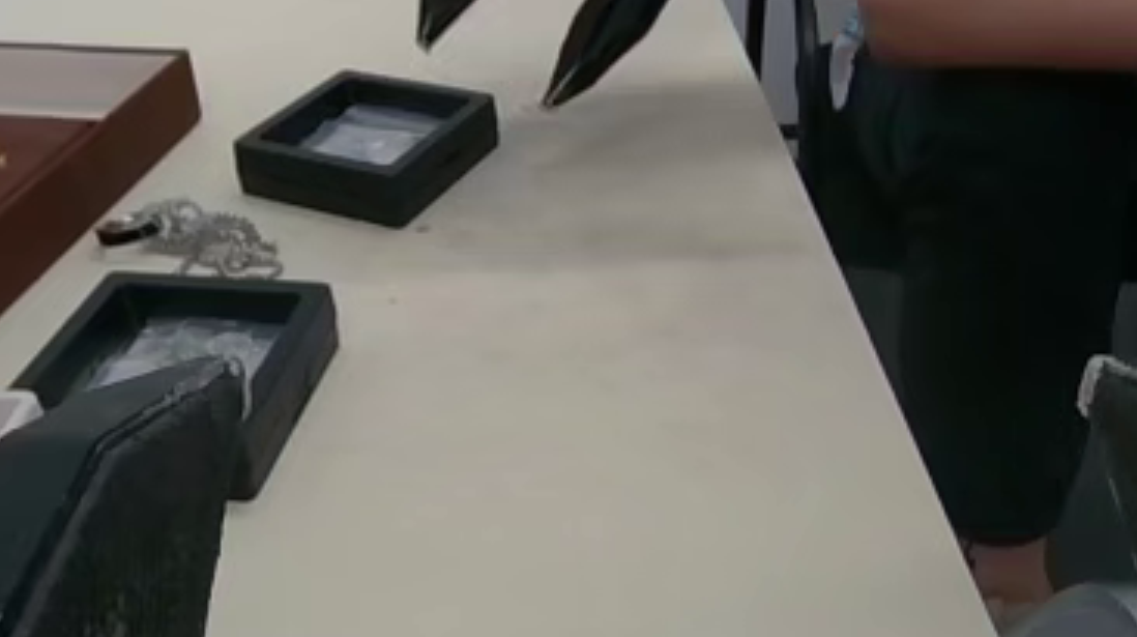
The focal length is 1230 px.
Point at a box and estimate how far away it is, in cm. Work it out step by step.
Location: (368, 147)
Edge pixels: (255, 129), (472, 165)
Apparent size = sqrt((472 - 255)^2 + (165 - 129)^2) = 220 px
True size ≈ 7.8 cm
Depth = focal length * true size / apparent size = 1230 * 7.8 / 220 = 43.6 cm
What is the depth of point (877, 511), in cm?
28.5
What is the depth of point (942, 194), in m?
0.803
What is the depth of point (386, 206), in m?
0.407
